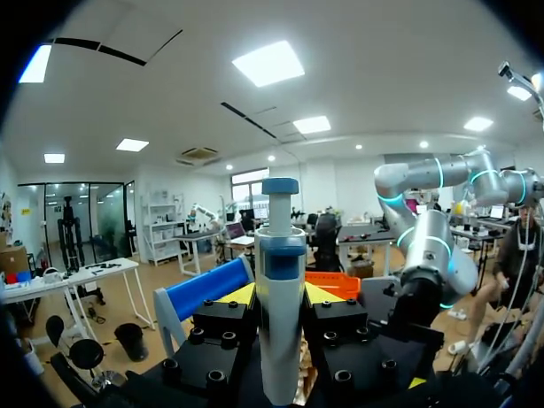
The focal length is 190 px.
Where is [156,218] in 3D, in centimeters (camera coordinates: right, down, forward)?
(-292.2, 31.7, 410.6)

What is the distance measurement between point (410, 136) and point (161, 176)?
625.4cm

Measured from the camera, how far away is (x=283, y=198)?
87 mm

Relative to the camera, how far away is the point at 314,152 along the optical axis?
4.827 meters

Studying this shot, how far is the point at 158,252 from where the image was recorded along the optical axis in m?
3.861

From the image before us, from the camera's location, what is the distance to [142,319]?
4.704 feet

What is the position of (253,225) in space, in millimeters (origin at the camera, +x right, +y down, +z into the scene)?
(-539, 630, 5556)

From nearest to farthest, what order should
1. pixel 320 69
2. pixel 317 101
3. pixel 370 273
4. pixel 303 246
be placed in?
pixel 303 246 → pixel 320 69 → pixel 370 273 → pixel 317 101

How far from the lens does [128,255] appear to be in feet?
14.213

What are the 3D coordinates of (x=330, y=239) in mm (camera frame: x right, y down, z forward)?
(611, 371, 1896)

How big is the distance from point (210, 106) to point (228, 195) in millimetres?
4513

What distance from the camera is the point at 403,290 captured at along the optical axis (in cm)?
18.6

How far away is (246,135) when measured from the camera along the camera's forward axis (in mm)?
3578

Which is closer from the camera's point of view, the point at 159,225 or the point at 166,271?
the point at 166,271

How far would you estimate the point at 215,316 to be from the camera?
6.4cm

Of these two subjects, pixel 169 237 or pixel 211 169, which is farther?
pixel 211 169

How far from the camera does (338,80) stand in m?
1.869

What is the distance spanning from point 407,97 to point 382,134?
148.9 centimetres

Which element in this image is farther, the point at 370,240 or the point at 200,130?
the point at 200,130

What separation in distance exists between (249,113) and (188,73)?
4.233 ft

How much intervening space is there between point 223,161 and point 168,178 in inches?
64.48

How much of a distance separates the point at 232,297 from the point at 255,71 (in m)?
2.092

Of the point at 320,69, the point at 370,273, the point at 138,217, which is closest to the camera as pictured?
the point at 320,69
